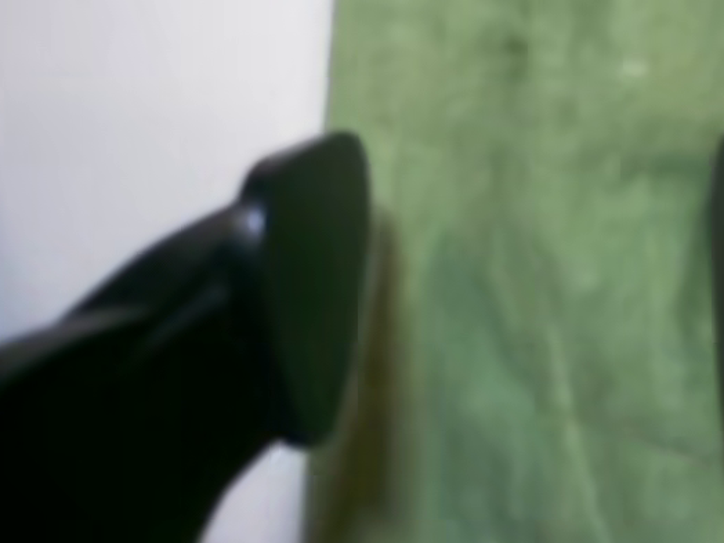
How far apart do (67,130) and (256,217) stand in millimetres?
91

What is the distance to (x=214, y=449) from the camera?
0.281 ft

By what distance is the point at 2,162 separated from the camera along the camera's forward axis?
0.557ft

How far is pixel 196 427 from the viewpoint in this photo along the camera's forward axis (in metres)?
0.082

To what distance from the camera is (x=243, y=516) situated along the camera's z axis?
0.495 feet

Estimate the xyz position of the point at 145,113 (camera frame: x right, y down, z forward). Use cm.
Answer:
(-3.8, -3.0, 15.2)

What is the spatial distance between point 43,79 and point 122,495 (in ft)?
0.369

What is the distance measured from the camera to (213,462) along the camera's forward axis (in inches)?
3.38

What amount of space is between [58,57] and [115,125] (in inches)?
0.72

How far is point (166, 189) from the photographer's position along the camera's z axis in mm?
152

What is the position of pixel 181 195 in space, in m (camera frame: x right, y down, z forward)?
(-0.032, -0.014, 0.151)

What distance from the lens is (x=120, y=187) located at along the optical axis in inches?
6.18

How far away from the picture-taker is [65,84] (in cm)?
16.0

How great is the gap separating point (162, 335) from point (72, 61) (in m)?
0.101

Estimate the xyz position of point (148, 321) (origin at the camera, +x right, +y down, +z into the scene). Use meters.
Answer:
(-0.019, 0.004, 0.076)

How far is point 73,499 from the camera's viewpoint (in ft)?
0.227
